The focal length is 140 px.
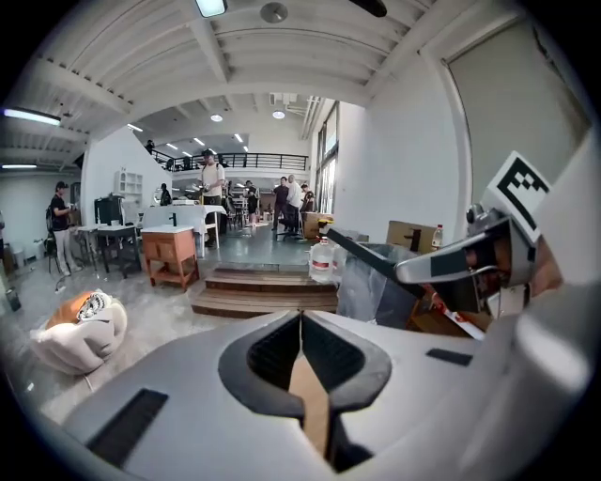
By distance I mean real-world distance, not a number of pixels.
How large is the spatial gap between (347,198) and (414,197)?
1437 mm

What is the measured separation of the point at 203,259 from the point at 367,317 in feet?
6.84

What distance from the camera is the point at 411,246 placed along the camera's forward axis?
948 millimetres

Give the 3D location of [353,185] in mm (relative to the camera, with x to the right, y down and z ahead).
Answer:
(879, -918, 2188)

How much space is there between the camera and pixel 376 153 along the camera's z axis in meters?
1.53

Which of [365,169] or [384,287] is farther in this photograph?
[365,169]

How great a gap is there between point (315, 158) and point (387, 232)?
5.09 metres

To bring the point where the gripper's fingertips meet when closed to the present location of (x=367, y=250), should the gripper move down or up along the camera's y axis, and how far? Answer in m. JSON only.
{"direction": "up", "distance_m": 0.041}

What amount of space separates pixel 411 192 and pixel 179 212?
107.54 inches

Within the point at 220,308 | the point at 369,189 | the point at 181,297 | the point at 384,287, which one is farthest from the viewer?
the point at 369,189

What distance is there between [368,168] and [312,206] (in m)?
2.59

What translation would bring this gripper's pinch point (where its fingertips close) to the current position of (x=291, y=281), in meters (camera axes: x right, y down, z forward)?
(-0.114, 0.437, 1.569)

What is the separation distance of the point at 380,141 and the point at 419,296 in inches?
78.36

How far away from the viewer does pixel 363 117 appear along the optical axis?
1668 millimetres

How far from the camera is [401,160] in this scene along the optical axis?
1.14 metres

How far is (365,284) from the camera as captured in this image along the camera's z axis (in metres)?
0.86

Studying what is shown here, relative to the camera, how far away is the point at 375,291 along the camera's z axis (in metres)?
0.76

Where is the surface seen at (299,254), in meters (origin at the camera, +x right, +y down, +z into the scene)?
(-0.022, 0.225, 2.400)

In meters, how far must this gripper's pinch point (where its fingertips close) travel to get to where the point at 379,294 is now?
0.78

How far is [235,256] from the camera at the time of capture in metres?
2.08

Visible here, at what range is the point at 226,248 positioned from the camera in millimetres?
2401

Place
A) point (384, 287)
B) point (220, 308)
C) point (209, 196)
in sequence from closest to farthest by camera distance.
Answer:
point (384, 287)
point (220, 308)
point (209, 196)

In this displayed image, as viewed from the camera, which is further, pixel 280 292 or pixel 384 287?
pixel 280 292

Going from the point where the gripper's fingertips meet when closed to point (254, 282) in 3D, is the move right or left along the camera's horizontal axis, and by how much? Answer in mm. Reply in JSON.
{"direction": "left", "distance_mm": 537}

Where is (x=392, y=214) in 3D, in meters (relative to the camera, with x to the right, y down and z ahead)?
(0.972, -0.276, 1.330)

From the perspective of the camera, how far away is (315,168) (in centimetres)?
545.4

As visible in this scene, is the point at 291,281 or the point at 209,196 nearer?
the point at 291,281
